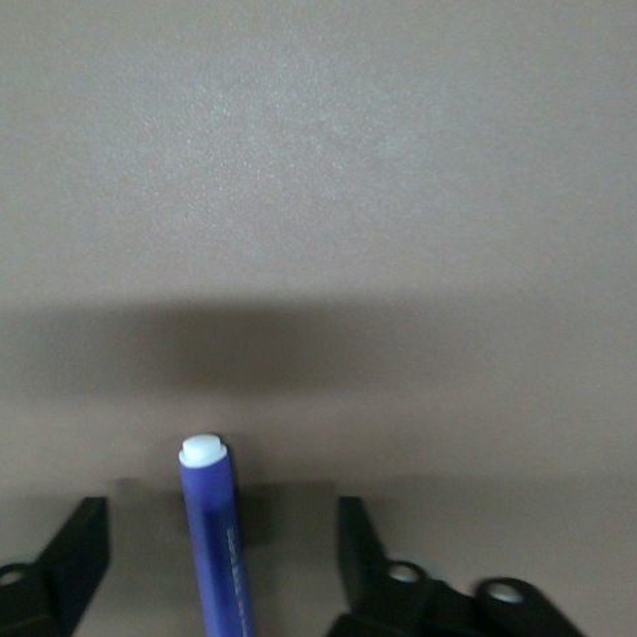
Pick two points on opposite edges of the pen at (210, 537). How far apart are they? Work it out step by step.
Actual span ≈ 1.6 cm
Edge pixels: (191, 540), (241, 533)
Span in the image = √((241 - 191)² + (540 - 533)²) = 50 px
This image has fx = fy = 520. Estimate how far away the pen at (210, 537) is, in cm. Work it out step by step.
Depth = focal length · actual span / span in the image = 520 · 1.6 / 50 = 16.6 cm
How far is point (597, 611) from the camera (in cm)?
17.1
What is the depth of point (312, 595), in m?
0.172
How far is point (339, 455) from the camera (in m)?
0.164
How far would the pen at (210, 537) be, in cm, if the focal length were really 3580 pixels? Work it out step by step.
Depth = focal length · actual span / span in the image = 3580 · 1.6 / 50 = 114.6 cm
